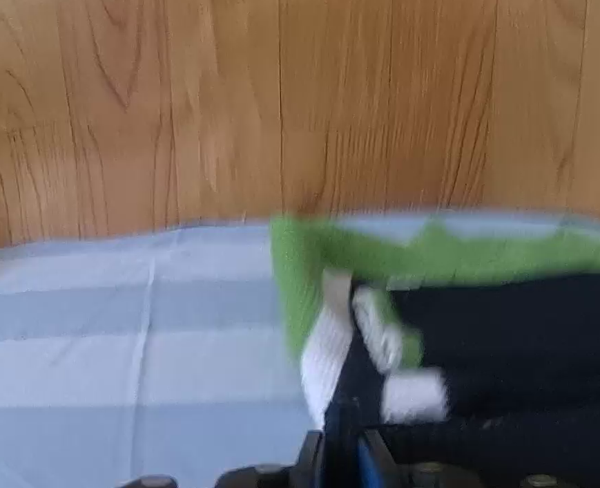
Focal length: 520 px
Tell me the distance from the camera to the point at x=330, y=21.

38.2 cm

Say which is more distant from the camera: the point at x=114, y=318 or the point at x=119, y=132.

the point at x=119, y=132

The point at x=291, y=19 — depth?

38.0 cm

